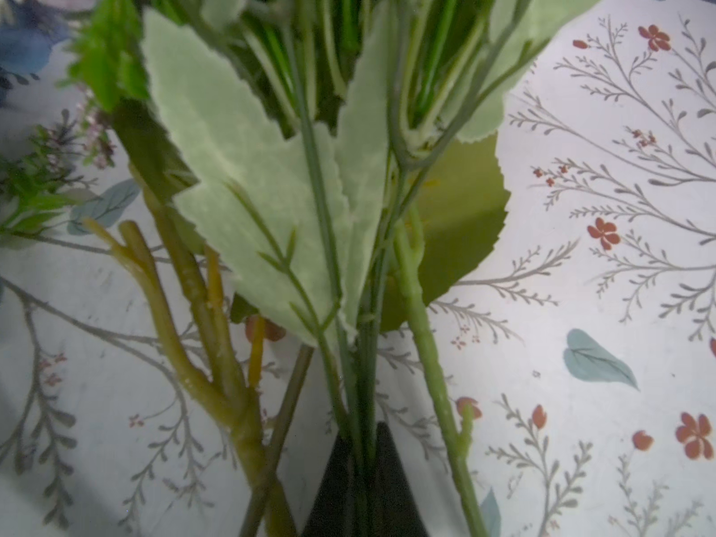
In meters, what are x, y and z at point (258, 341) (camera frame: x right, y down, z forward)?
(-0.036, 0.025, 0.110)

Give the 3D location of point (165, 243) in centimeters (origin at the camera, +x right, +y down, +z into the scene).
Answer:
(-7.1, -0.9, 11.2)

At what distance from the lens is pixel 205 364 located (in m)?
0.107

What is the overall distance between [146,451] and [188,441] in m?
0.013

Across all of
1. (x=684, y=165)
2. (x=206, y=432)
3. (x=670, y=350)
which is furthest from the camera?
(x=684, y=165)

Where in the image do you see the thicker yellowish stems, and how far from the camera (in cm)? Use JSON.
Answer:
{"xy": [192, 298], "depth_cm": 11.0}

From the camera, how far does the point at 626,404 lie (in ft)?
0.382

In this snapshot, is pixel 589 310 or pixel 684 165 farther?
pixel 684 165

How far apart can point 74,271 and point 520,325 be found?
170 mm

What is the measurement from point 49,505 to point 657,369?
0.221 metres

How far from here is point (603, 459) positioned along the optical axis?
11.1cm

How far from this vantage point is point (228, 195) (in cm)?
6.1

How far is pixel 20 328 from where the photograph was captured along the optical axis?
0.105 m

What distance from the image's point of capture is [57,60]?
0.427 ft

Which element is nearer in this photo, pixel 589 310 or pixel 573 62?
pixel 589 310

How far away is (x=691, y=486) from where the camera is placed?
11.1cm

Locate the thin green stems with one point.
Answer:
(326, 233)

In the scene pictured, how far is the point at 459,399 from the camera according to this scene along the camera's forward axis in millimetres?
111

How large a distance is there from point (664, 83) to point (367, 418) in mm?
224
